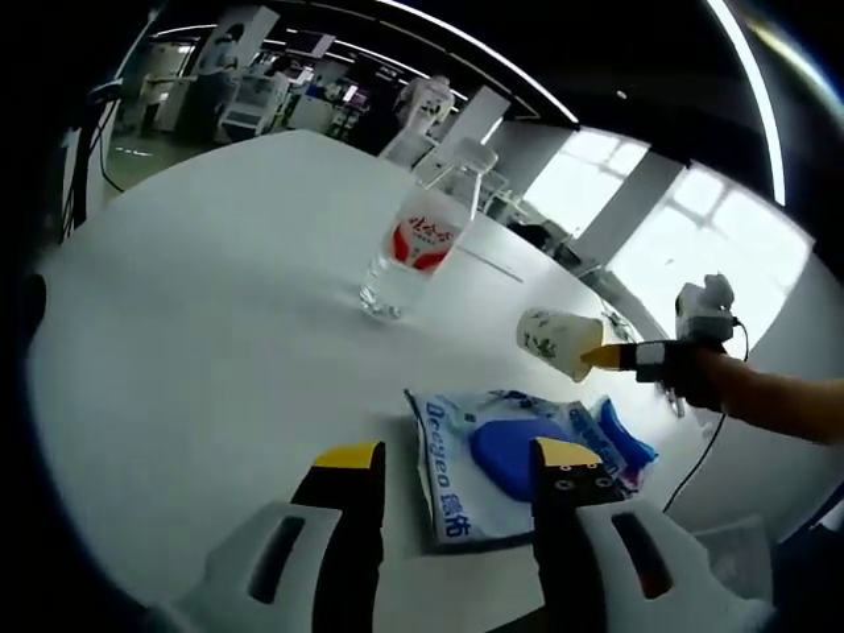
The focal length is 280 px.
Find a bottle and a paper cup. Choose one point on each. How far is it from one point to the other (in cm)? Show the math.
Bottle: pixel (441, 207), depth ≈ 19.5 cm
Paper cup: pixel (555, 336), depth ≈ 26.6 cm
Difference across the image ≈ 15.0 cm
Depth difference = 26.6 − 19.5 = 7.1 cm
Straight-line distance = √(difference across the image² + depth difference²) = √(15.0² + 7.1²) = 16.6 cm
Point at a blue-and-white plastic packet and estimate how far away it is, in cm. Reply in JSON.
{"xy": [476, 508], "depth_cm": 14.6}
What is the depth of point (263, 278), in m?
0.20
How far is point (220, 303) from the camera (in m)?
0.15
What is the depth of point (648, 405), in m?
0.59
